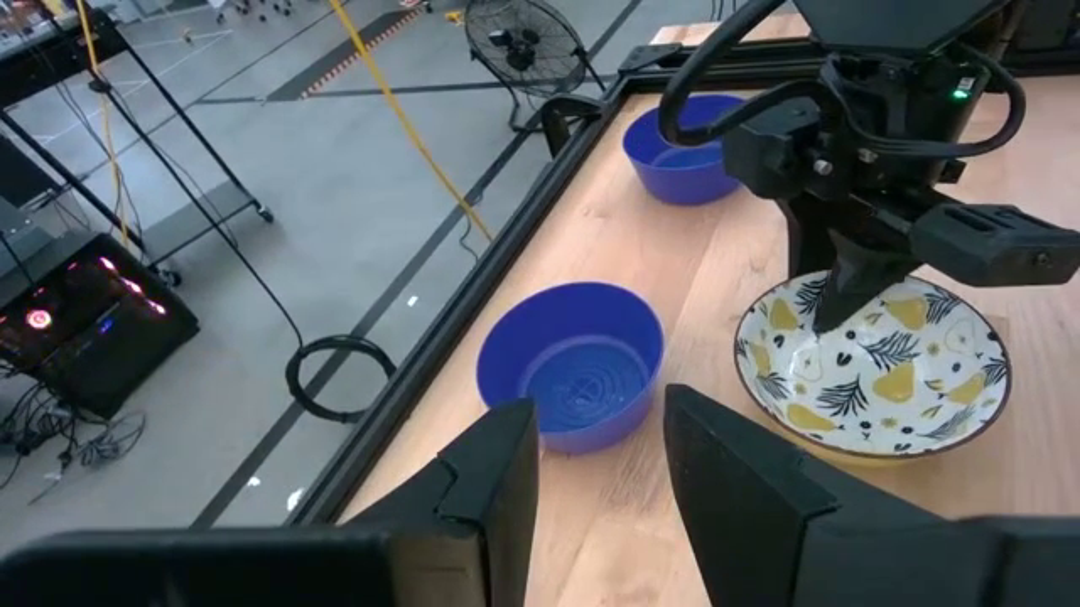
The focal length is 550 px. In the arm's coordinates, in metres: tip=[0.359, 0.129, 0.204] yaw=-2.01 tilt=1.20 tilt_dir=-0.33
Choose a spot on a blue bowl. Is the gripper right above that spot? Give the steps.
Blue bowl: pixel (684, 177)
Where the gripper would land: below the image
Gap right in the image ≈ 0.066 m
Gap up in the image ≈ 0.342 m
Image right, in the arm's axes = (cos(yaw), sin(yaw)) = (cos(-2.01), sin(-2.01)) = (-0.425, -0.905)
Image up, in the arm's axes = (-sin(yaw), cos(yaw)) = (0.905, -0.425)
Move = gap right × image right + gap up × image up = 0.066 × (-0.425, -0.905) + 0.342 × (0.905, -0.425) = (0.281, -0.205) m
New position = tip + move = (0.359, 0.129) + (0.281, -0.205) = (0.640, -0.076) m
Distance to move = √(0.281² + (-0.205)²) = 0.348 m
Lined up (within 0.02 m)? 0.348 ≥ 0.02, so no
